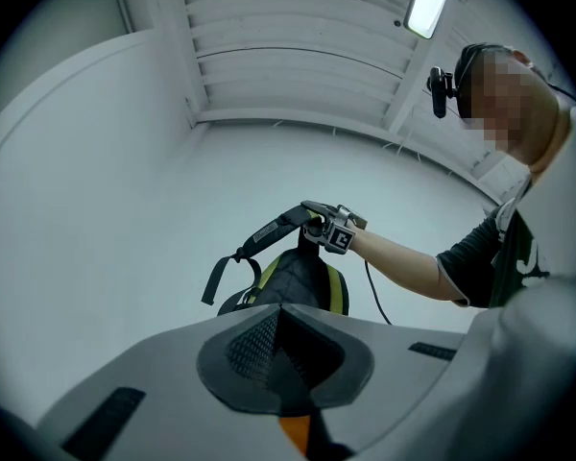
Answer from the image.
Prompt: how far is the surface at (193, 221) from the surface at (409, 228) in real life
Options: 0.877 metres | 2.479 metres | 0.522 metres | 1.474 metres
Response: 1.474 metres

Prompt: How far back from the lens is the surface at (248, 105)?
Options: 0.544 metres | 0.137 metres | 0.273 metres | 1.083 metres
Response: 1.083 metres

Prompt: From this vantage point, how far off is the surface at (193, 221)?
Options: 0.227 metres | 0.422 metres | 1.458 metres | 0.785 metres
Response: 0.785 metres

